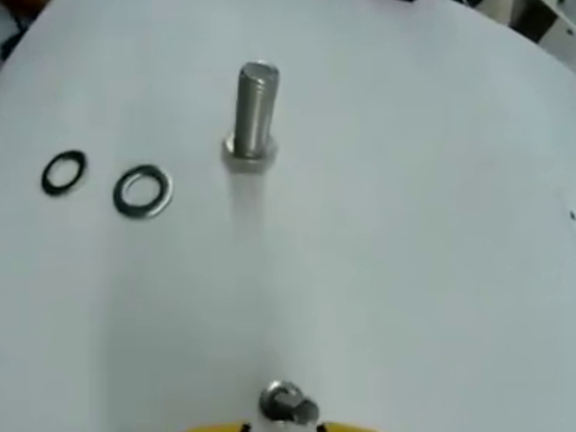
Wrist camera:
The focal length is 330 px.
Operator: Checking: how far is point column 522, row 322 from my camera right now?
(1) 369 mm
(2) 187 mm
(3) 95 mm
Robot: (2)
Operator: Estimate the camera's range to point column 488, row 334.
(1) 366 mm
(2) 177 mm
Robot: (2)
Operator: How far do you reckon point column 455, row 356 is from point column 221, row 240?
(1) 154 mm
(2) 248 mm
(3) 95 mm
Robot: (1)
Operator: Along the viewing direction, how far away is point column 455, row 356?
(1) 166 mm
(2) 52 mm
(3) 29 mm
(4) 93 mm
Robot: (1)
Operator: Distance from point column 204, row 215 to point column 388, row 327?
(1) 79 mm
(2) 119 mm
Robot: (2)
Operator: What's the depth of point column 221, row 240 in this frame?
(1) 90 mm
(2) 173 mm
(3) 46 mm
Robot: (2)
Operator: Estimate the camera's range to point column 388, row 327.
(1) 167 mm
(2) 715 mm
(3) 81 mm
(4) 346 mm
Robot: (1)
